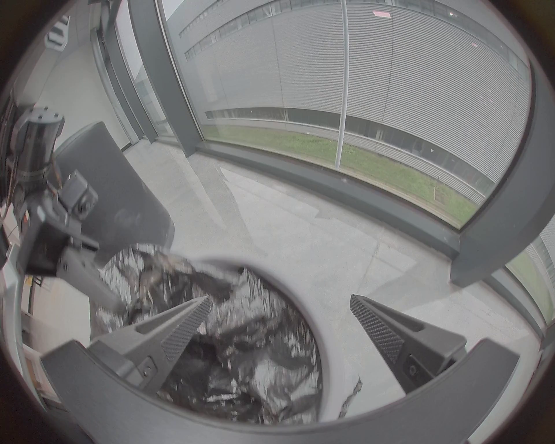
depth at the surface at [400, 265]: 32.7 cm
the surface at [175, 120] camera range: 69.3 cm
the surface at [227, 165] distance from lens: 72.2 cm
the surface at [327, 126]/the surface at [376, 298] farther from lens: the surface at [327, 126]
